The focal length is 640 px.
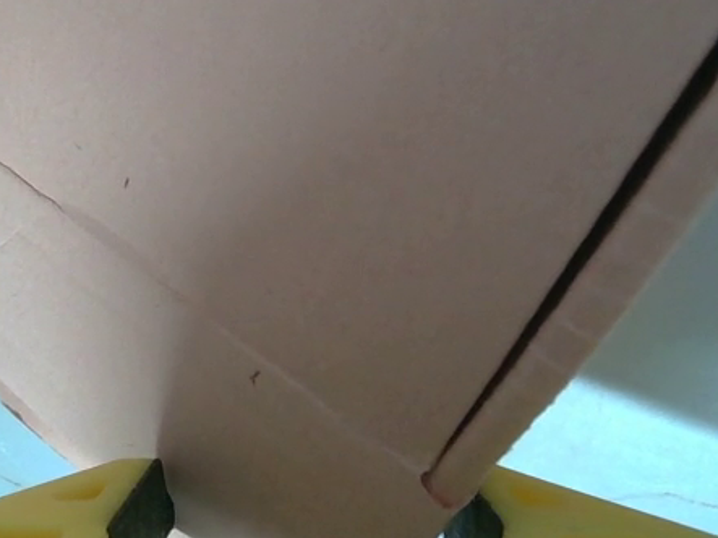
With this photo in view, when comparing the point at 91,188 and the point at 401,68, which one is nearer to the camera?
the point at 401,68

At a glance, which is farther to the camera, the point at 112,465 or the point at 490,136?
the point at 112,465

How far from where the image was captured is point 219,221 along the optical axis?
7.5 centimetres

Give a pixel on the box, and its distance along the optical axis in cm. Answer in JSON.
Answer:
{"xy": [268, 166], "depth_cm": 7.1}

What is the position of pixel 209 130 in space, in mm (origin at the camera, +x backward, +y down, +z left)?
(-73, -16, 17)

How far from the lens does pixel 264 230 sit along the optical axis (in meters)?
0.073

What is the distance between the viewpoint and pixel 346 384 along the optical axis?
2.92 inches

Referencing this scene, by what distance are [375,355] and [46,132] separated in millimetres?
54

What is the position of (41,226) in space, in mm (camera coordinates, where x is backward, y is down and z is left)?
(-89, -6, 46)

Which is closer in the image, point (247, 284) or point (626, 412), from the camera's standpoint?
point (247, 284)

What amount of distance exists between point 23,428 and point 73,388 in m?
0.130

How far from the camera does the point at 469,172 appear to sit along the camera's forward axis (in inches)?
2.47

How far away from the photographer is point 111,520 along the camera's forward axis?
2.74 inches

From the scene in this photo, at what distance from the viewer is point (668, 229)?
0.194ft

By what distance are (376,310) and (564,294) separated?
0.063 ft

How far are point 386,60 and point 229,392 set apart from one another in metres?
0.045

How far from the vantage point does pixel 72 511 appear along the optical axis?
71 millimetres

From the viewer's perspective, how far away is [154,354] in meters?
0.085
